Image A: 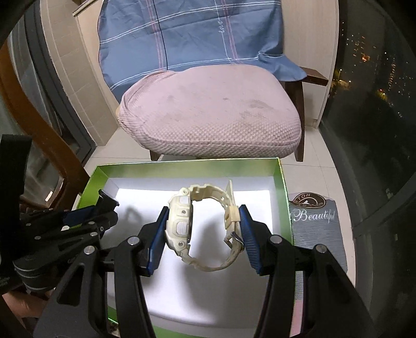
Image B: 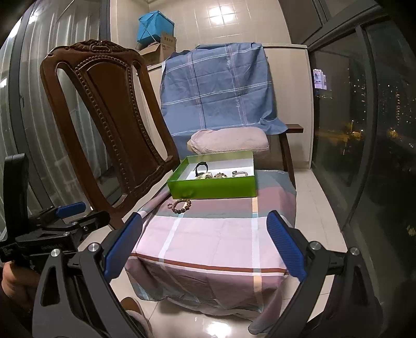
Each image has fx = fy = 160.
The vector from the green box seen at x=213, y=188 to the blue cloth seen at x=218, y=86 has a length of 100.0cm.
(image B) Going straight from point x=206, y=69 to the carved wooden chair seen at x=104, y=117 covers 104.8cm.
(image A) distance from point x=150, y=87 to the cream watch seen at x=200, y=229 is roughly 36.5cm
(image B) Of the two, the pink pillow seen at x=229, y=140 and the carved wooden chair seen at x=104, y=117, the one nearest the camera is the carved wooden chair.
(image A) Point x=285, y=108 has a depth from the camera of 25.2cm.
